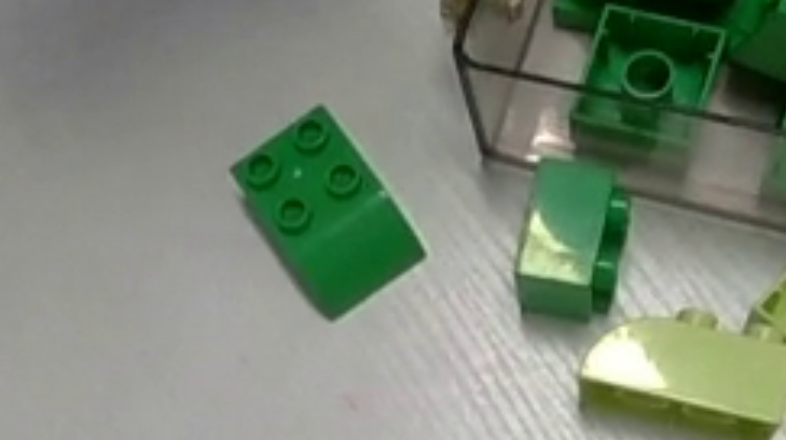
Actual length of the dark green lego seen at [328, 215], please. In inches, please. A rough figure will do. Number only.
2
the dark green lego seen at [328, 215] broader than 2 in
Nope.
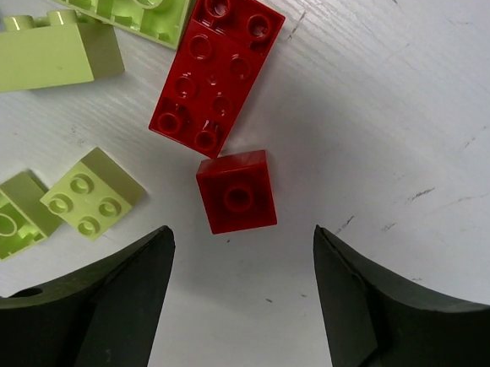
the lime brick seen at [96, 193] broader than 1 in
Yep.
